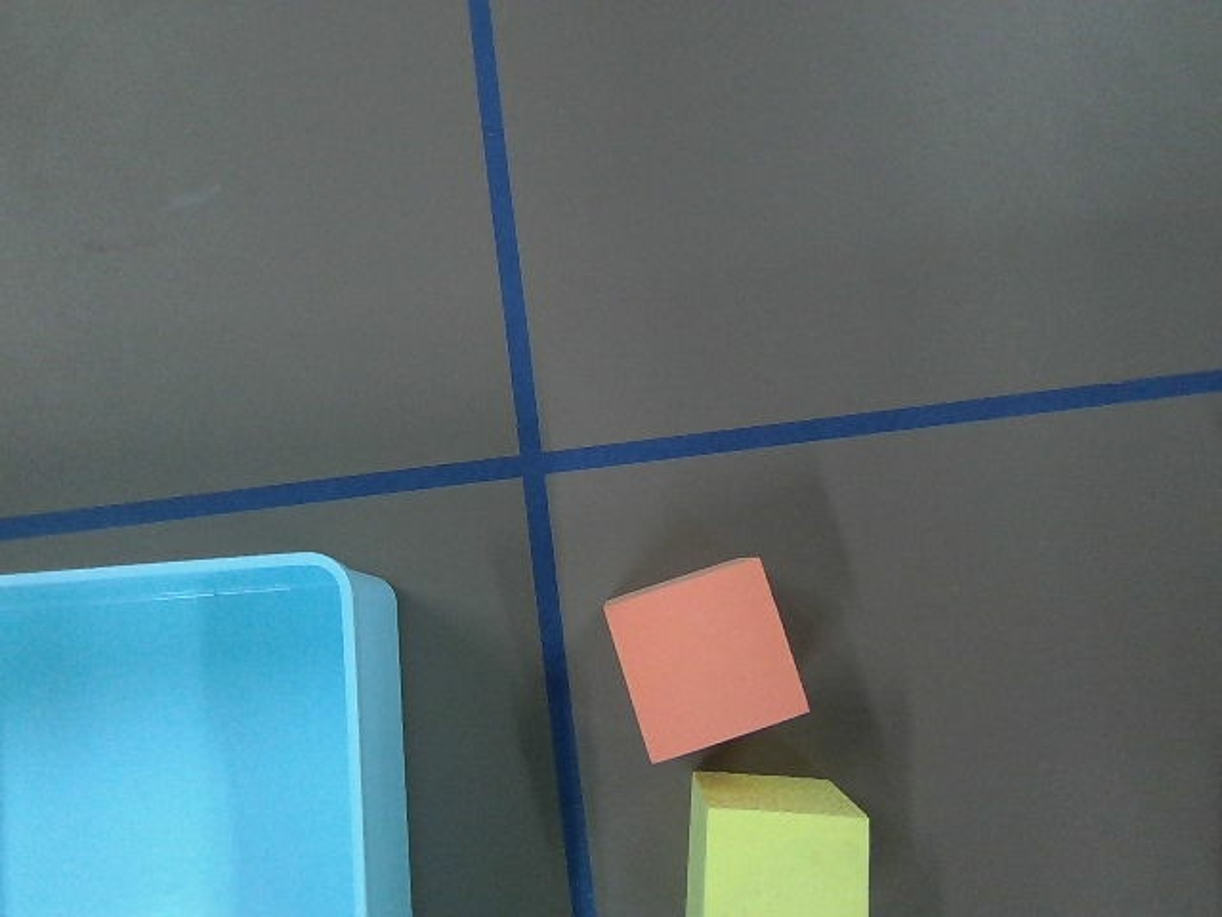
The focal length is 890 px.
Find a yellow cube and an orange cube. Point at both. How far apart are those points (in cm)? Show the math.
Yellow cube: pixel (778, 845), depth ≈ 32.7 cm
Orange cube: pixel (711, 673), depth ≈ 33.5 cm
Difference across the image ≈ 6.6 cm
Depth difference = 33.5 - 32.7 = 0.8 cm
Total distance = √(difference across the image² + depth difference²) = √(6.6² + 0.8²) = 6.6 cm
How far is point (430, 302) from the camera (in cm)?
40.9
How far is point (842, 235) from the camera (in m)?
0.413
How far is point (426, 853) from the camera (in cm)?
38.5
